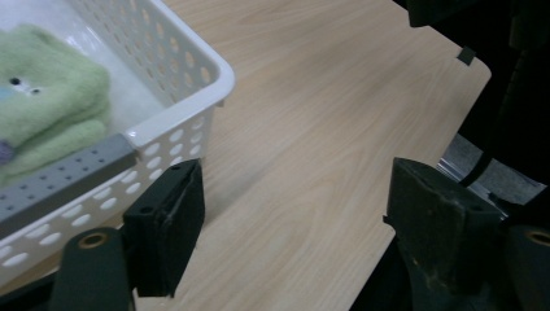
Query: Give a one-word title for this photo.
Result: Tabletop
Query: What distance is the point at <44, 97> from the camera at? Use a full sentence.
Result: Seen from the camera, the point at <44, 97> lies at a depth of 6.2 inches.
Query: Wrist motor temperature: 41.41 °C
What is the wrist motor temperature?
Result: 41.41 °C
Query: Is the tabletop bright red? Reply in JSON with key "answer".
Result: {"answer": "no"}
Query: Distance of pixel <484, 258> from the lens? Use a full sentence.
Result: Seen from the camera, pixel <484, 258> lies at a depth of 2.5 inches.
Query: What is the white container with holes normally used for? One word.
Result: Storage
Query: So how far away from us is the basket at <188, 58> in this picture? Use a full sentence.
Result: From the lens, the basket at <188, 58> is about 6.6 inches away.
